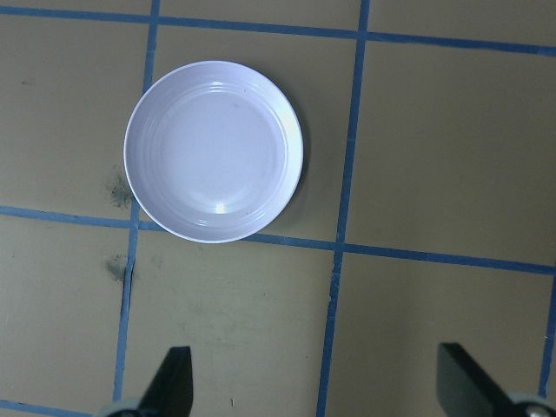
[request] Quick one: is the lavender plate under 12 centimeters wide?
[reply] No
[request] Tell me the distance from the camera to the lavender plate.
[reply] 45.8 centimeters
